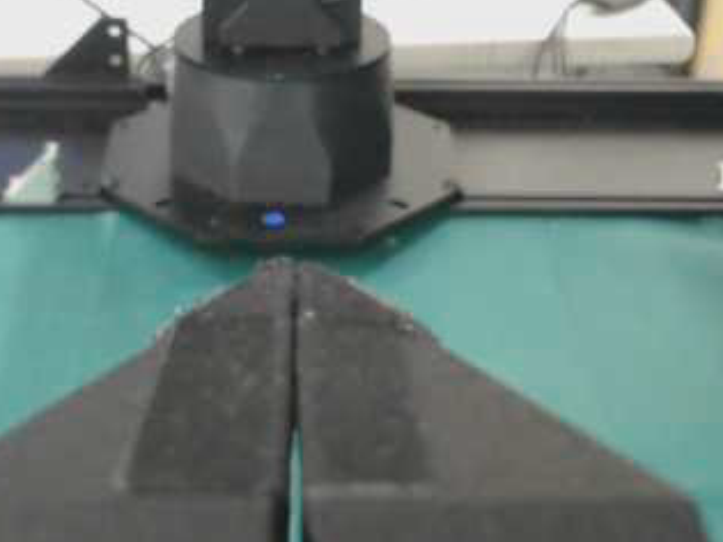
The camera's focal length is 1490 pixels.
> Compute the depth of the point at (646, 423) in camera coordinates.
About 0.666 meters
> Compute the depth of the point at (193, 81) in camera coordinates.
About 0.762 meters
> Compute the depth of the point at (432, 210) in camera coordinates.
About 0.809 meters
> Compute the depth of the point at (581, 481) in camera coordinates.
About 0.099 meters
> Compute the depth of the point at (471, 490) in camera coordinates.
About 0.098 meters
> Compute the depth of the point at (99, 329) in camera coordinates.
About 0.712 meters
